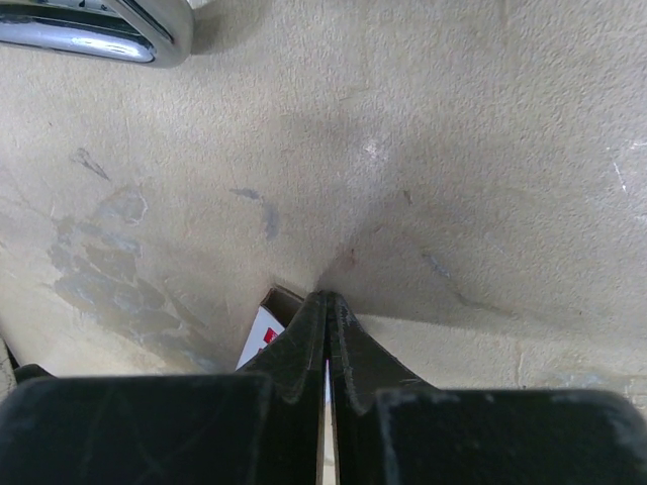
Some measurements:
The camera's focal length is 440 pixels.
[request] Kindly provide the distance between the spot at pixel (621,214) and the spot at pixel (110,319).
1: 0.224 m 2: 0.157 m
[reply] 1
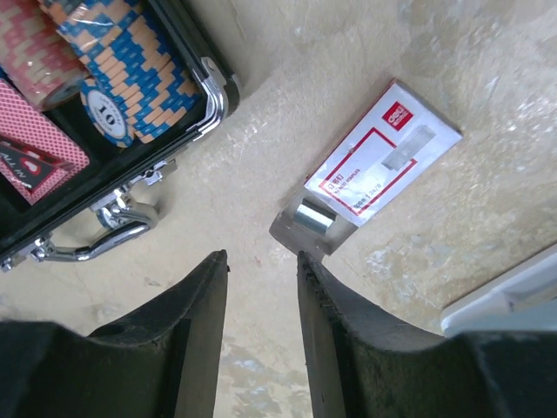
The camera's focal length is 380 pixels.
[request] Kindly provide the distance between the spot at pixel (484,279) and the spot at pixel (300,187).
1: 0.073 m 2: 0.115 m
[reply] 2
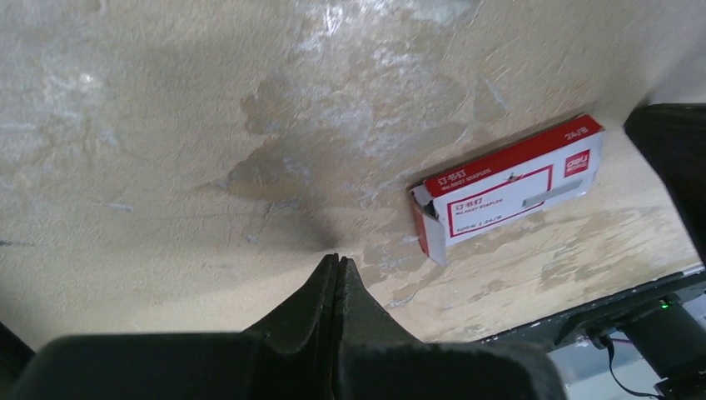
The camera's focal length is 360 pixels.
[request] Kindly provide the distance between the spot at pixel (460,193) and the spot at pixel (260,249).
1: 0.135 m 2: 0.080 m
[reply] 2
